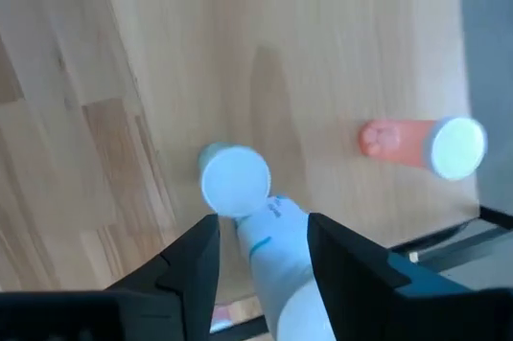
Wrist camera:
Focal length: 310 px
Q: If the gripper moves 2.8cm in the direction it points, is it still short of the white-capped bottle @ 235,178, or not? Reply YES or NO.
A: NO
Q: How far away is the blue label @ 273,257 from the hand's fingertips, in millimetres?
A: approximately 17mm
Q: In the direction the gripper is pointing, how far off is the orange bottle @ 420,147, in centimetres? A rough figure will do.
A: approximately 4cm
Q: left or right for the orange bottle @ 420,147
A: right
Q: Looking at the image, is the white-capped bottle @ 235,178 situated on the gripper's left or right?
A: left
